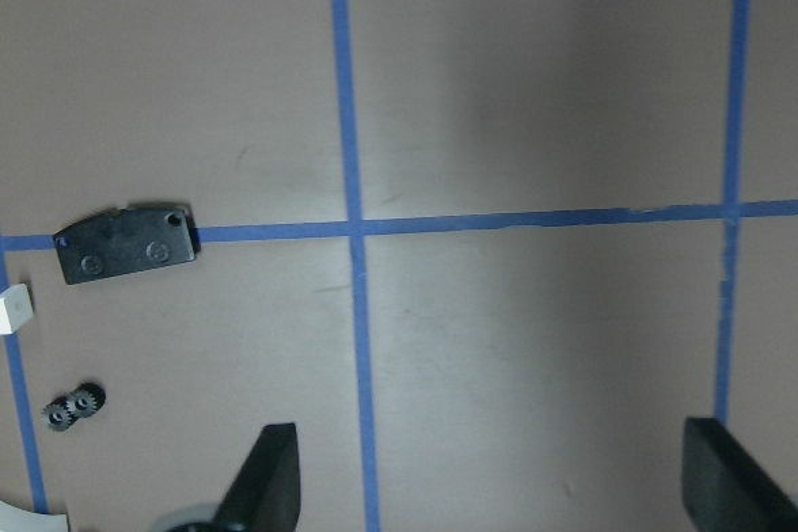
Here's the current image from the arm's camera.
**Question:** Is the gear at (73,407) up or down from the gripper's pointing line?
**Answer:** down

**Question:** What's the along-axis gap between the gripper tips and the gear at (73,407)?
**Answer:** 235 millimeters

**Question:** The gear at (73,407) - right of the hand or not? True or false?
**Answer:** false

